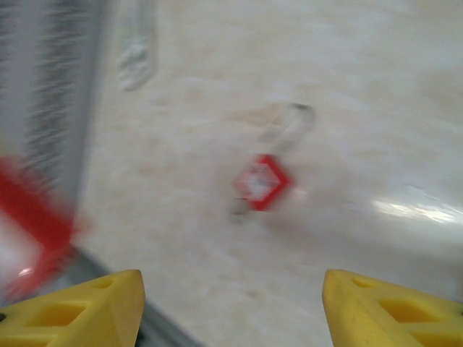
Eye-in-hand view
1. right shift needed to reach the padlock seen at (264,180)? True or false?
True.
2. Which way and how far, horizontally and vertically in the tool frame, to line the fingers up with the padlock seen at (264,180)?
To line the gripper up with the padlock seen at (264,180) in its own frame, it should move 1.2in to the right and 2.0in down.
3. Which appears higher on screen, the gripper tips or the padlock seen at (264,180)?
The padlock seen at (264,180) is higher in the picture.
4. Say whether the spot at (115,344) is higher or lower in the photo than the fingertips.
In the photo, the spot at (115,344) appears lower than the fingertips.
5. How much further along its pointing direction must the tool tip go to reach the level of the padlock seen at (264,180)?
The remaining forward travel before the fingers are even with the padlock seen at (264,180) is 7.0in.
